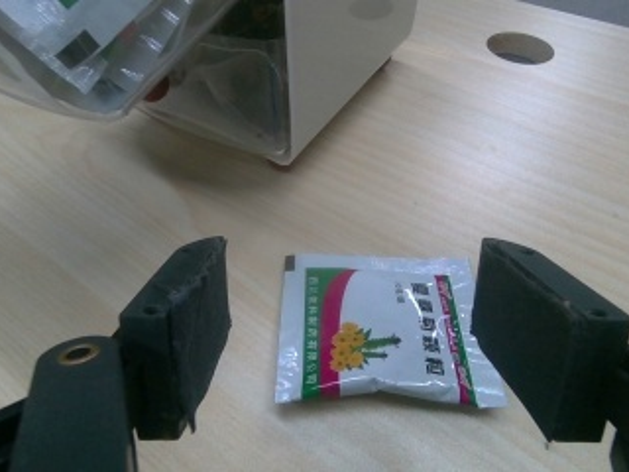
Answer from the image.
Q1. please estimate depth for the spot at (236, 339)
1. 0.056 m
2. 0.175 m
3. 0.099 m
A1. 2

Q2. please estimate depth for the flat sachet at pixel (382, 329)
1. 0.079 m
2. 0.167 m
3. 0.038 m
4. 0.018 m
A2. 2

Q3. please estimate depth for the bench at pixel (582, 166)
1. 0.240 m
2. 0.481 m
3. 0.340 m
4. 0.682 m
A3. 1

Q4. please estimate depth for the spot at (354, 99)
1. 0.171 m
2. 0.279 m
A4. 2

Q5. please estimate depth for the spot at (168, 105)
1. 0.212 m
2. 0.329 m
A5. 1

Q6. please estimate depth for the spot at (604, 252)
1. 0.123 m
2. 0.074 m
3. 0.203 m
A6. 3

